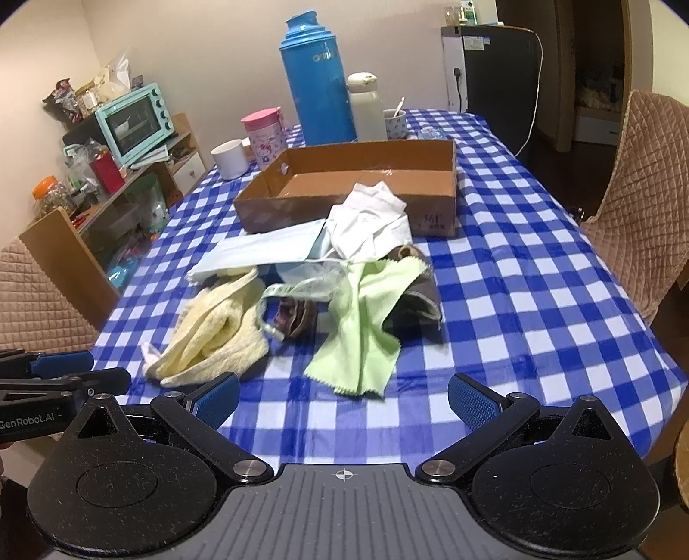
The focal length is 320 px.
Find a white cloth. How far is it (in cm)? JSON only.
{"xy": [369, 224], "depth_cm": 37.8}
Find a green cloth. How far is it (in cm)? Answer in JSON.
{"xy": [357, 356], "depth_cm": 29.0}
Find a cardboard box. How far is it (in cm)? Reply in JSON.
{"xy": [398, 160], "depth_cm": 56.6}
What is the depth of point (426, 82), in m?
1.138
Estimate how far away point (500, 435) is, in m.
0.066
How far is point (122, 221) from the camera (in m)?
1.095
